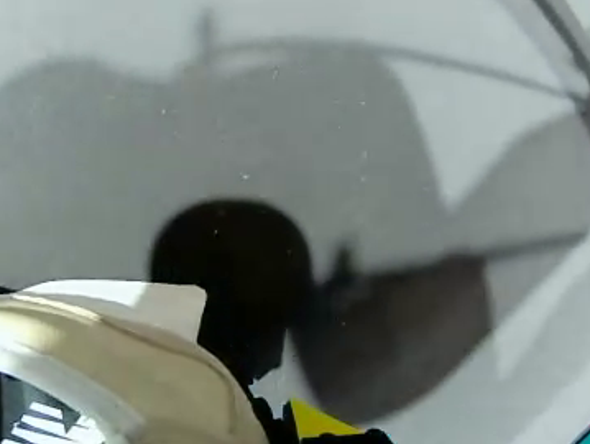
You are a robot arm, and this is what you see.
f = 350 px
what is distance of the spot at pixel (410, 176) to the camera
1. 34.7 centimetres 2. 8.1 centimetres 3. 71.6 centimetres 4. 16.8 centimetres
4
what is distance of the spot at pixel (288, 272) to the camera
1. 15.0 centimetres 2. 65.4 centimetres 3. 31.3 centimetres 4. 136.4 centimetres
1
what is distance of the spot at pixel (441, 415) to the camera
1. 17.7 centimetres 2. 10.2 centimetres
1
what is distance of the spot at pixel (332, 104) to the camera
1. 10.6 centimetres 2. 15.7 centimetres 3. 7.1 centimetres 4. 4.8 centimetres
2
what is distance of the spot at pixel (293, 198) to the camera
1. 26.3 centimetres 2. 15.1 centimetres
2
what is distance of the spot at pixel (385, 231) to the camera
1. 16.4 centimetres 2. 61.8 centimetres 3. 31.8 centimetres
1
